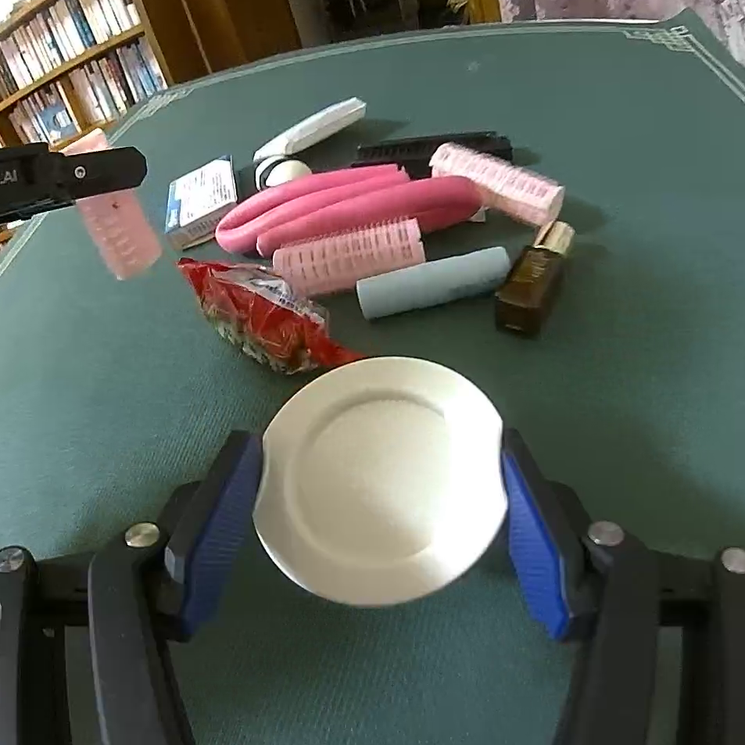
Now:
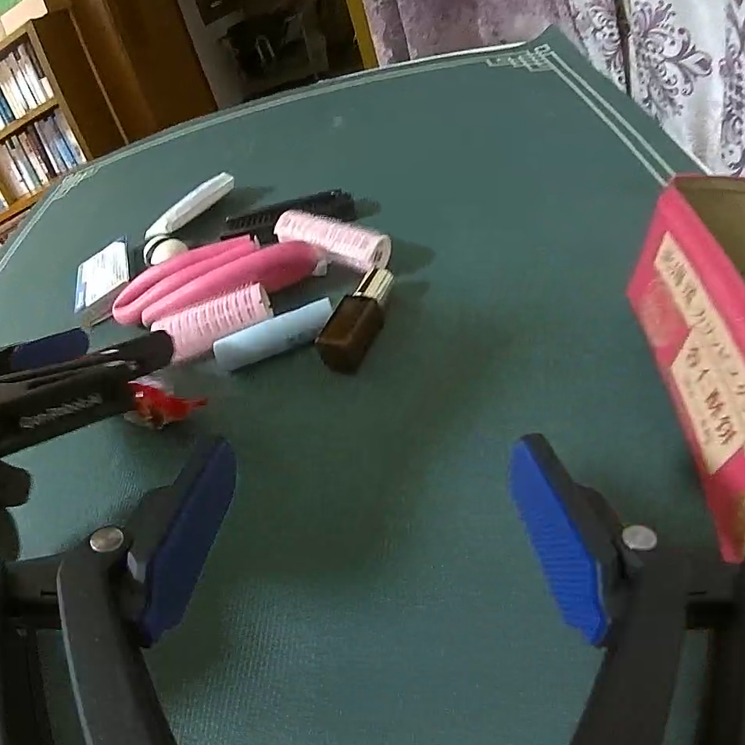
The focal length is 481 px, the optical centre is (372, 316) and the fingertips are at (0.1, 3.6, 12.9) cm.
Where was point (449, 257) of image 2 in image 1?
[622, 222]
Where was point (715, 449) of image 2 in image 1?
out of view
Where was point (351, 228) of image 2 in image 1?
[523, 173]
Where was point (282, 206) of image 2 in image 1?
[429, 140]
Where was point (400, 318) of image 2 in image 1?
[578, 282]
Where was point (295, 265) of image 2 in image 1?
[457, 204]
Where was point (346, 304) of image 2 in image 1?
[528, 256]
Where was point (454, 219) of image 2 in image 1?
[618, 180]
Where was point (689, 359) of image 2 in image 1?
out of view
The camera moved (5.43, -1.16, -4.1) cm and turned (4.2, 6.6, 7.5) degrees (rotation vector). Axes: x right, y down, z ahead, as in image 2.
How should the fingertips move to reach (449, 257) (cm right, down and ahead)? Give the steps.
In image 1: (622, 222)
Lens distortion: too large to triangulate
Depth by eye ≈ 28.5 cm
Right of the camera = (x − centre x) × depth / focal length = (449 − 372) × 28.5 / 481 = 4.6 cm
Down from the camera = (y − centre y) × depth / focal length = (257 − 316) × 28.5 / 481 = -3.5 cm
Offset = (right, down, depth) − fingertips = (4.6, -3.5, 28.5) − (0.1, 3.6, 12.9) = (4.5, -7.1, 15.6) cm
Would closing now pinch that exact spot? no
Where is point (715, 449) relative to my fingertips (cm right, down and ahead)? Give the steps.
In image 1: out of view, so can't triangulate
Depth by eye ≈ 12.9 cm
Right of the camera ≈ 11.7 cm
Down from the camera ≈ 4.5 cm
Offset = (right, down, depth) − fingertips = (11.7, 4.5, 12.9) − (0.1, 3.6, 12.9) = (11.6, 0.9, 0.0) cm
Would closing now pinch that exact spot? no
